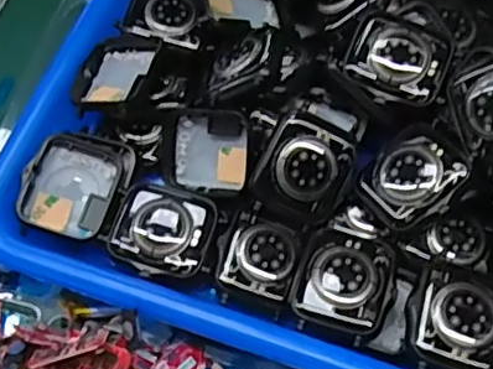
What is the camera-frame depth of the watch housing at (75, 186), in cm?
29.2
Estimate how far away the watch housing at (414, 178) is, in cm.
27.5
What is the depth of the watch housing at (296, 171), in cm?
28.2
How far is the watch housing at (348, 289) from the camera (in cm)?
27.0
